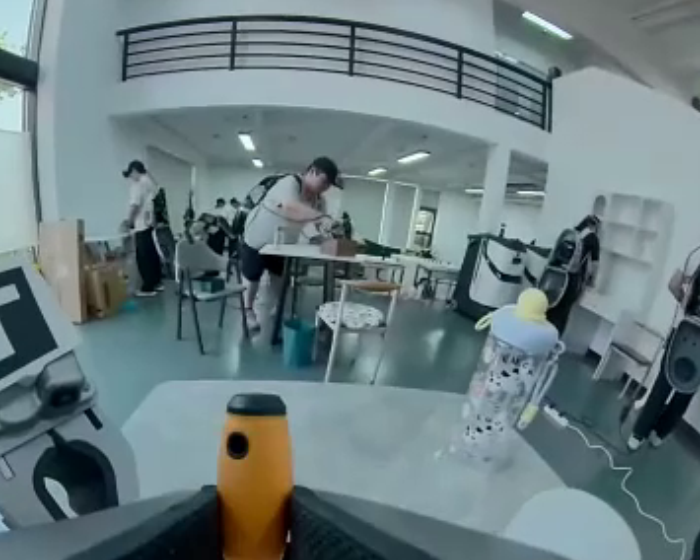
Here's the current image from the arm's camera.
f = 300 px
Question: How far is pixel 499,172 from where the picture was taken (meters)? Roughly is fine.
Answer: 4.2 metres.

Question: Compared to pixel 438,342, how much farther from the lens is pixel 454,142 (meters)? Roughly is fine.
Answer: 1.2 metres.

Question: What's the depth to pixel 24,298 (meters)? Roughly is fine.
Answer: 0.1 metres.

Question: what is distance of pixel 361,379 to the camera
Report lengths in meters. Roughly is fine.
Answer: 2.2 metres.

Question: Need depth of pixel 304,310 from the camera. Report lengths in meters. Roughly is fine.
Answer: 3.2 metres.

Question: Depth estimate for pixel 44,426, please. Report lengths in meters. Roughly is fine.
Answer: 0.1 metres.

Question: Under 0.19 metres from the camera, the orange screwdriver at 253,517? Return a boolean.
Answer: True

